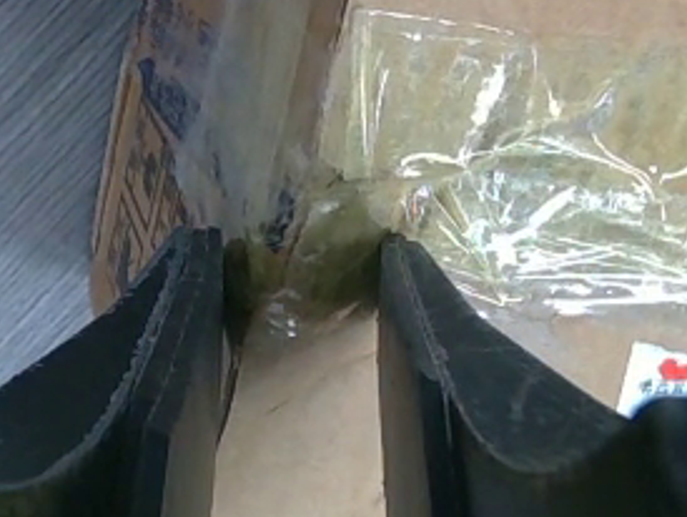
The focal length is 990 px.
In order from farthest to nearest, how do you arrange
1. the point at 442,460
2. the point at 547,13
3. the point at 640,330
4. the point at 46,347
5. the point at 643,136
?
the point at 46,347
the point at 640,330
the point at 643,136
the point at 547,13
the point at 442,460

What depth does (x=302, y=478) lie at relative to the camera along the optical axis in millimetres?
154

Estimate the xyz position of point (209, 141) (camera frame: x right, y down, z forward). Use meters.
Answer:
(-0.021, -0.018, 0.150)

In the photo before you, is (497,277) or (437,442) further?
(497,277)

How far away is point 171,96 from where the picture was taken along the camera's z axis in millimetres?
170

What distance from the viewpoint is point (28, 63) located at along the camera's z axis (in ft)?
0.651

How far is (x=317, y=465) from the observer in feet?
0.508

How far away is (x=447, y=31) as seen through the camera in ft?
0.419

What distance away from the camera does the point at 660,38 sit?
5.69 inches

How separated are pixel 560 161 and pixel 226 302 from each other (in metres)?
0.054

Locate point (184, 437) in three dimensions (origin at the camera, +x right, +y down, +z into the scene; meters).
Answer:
(-0.016, 0.017, 0.098)

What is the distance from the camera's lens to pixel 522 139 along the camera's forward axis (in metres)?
0.144

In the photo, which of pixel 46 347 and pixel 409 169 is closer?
pixel 409 169

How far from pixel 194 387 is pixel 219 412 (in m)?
0.032

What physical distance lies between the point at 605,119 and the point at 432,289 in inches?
2.02

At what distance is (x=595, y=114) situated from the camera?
0.484 feet

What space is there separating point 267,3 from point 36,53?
0.274 feet

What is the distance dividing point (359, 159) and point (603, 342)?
0.066 meters

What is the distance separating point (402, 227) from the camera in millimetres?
141

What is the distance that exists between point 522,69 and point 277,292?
0.151 feet

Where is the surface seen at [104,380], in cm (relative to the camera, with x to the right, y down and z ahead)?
(-2.1, 1.0, 8.8)

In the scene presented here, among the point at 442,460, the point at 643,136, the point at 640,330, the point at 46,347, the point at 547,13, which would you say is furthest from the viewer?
the point at 46,347
